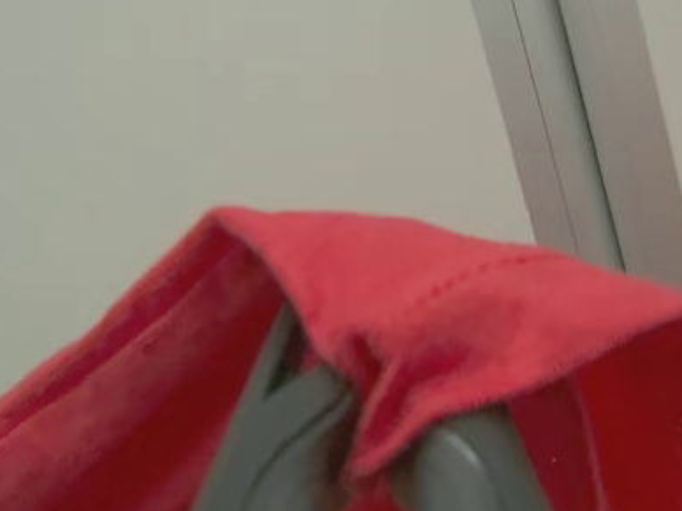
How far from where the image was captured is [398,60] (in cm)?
42.0

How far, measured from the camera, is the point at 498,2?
0.391 metres

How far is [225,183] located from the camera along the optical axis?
48.8 centimetres

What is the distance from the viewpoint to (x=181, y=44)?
1.555 feet

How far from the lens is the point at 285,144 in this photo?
1.520 ft

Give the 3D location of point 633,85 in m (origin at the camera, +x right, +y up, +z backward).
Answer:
(0.128, 0.074, -0.372)

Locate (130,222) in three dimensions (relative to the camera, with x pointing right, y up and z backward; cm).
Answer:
(-12.7, 2.1, -52.8)

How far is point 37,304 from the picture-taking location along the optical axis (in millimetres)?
583

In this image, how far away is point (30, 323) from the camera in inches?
23.28

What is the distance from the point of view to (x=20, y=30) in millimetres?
524

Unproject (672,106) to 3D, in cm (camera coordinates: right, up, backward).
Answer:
(14.3, 6.4, -36.6)

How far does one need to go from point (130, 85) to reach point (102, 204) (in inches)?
3.13

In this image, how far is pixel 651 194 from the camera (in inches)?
15.07

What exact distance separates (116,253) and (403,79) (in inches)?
8.76
